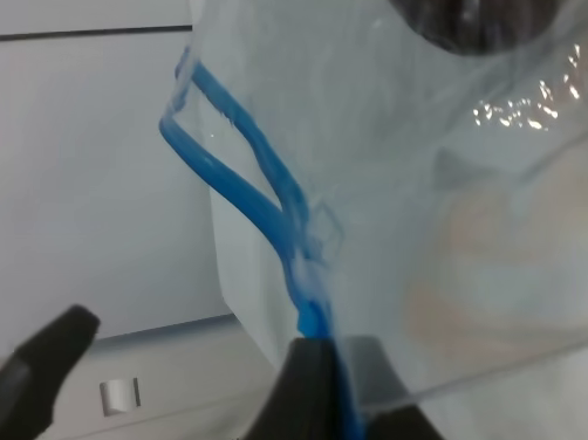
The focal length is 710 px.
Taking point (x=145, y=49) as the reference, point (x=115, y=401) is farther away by 0.62 m.
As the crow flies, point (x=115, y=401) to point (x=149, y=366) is 0.10 m.
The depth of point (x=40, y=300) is 0.86 m.
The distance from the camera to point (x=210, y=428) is 1.49 m.
